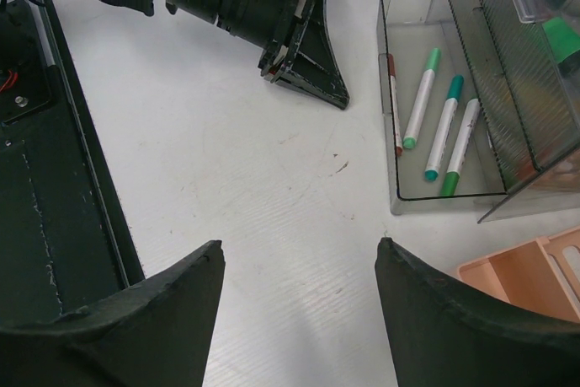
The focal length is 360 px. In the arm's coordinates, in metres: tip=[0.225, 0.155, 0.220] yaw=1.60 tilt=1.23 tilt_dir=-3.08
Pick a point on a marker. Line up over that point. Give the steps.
Marker: pixel (434, 56)
Going straight down, the gripper lands at: (324, 298)
Offset right in the image ≈ 0.132 m
Offset up in the image ≈ 0.263 m
Image right, in the arm's axes = (cos(yaw), sin(yaw)) = (cos(1.60), sin(1.60)) = (-0.029, 1.000)
Image up, in the arm's axes = (-sin(yaw), cos(yaw)) = (-1.000, -0.029)
Move = offset right × image right + offset up × image up = 0.132 × (-0.029, 1.000) + 0.263 × (-1.000, -0.029) = (-0.267, 0.124) m
New position = tip + move = (0.225, 0.155) + (-0.267, 0.124) = (-0.042, 0.279) m
Length of the move = √((-0.267)² + 0.124²) = 0.294 m
Lined up already (within 0.02 m)? 0.294 ≥ 0.02, so no
